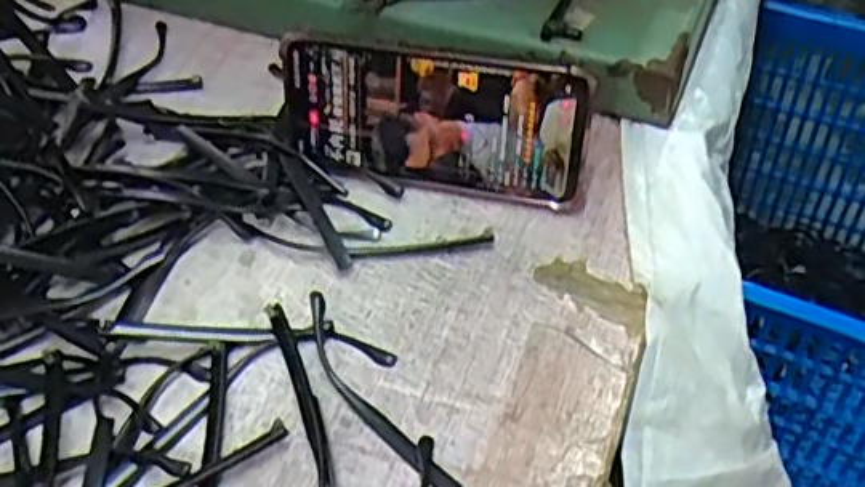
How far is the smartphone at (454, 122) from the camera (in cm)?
47.3
